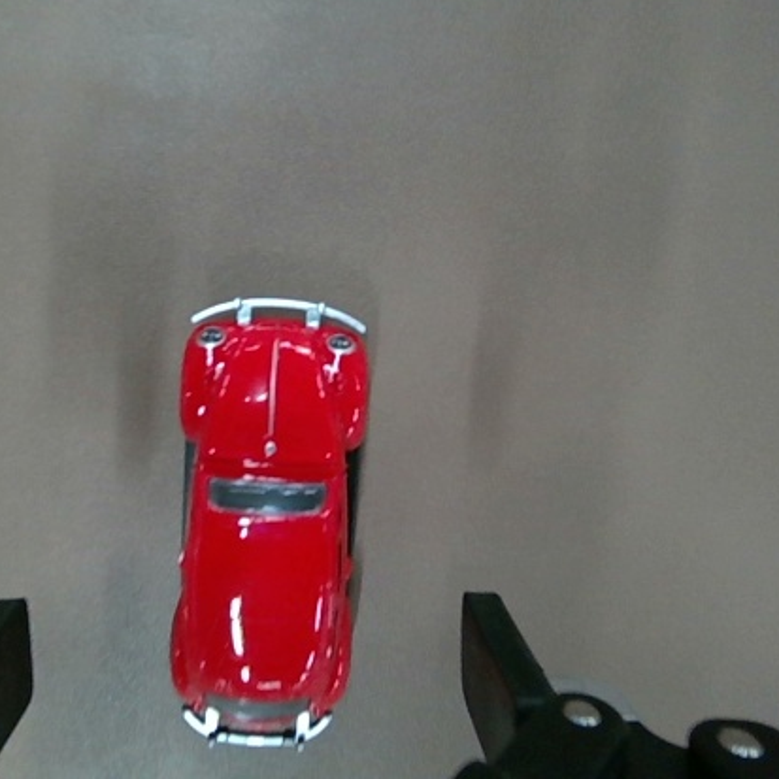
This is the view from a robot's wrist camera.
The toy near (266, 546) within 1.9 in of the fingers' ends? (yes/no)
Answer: Yes
